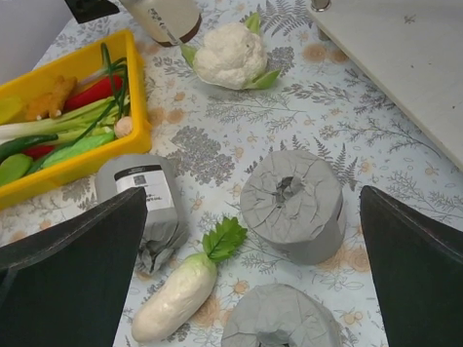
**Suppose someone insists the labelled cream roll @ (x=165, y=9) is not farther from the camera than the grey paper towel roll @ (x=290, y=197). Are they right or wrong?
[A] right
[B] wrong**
B

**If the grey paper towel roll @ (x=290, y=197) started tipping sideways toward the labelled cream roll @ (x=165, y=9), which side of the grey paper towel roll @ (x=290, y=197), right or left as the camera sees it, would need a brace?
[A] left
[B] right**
A

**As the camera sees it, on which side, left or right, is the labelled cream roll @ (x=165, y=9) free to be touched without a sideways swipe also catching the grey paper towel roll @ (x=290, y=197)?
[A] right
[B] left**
B

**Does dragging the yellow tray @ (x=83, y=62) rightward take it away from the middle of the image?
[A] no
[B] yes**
A

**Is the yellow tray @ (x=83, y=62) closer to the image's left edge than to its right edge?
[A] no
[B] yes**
B

